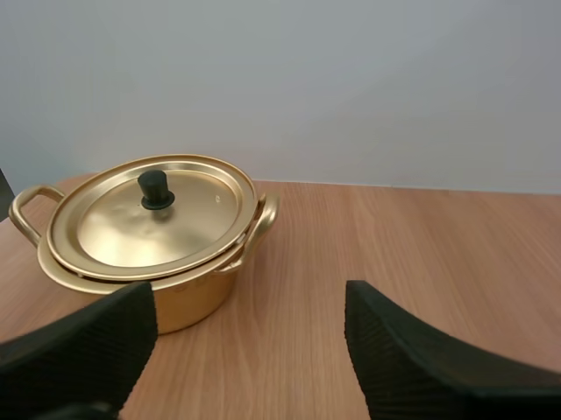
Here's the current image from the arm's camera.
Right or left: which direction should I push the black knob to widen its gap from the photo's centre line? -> left
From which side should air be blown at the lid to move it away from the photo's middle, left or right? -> right
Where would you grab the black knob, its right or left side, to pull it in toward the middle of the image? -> right
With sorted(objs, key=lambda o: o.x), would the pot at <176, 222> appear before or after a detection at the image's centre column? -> before
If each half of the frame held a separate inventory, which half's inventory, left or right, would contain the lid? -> left
